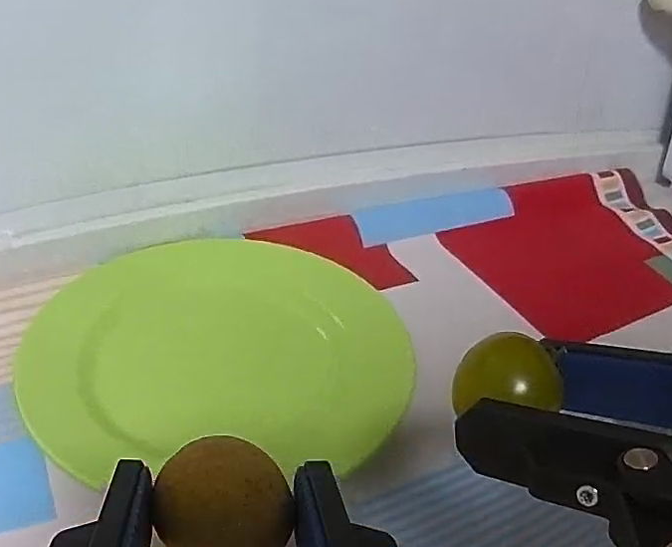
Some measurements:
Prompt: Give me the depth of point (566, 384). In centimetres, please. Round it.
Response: Roughly 15 cm from the viewpoint.

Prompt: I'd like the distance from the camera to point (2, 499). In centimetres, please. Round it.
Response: Close to 24 cm.

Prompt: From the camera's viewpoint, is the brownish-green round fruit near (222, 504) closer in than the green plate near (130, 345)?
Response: yes

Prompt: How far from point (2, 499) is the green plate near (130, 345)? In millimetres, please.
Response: Around 120 mm, point to point.

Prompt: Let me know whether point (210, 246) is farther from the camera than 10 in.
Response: yes

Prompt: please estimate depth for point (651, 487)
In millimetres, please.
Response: Roughly 93 mm.

